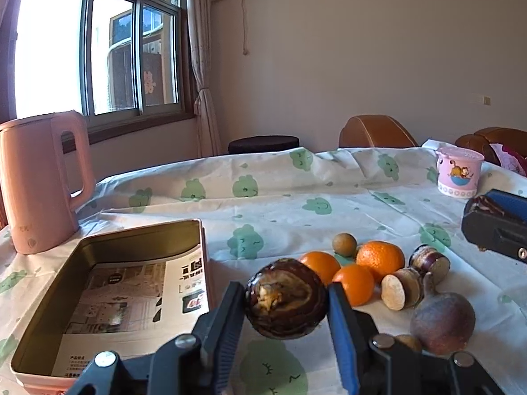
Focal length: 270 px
Q1. Which way should the tin at column 114, row 295 be pushed to move it toward the middle of the photo, right or left?
1) right
2) left
A1. 1)

Q2. Starting from the middle of the photo, should the arm slide left or right to avoid the tin at column 114, row 295?
1) left
2) right
A2. 2)

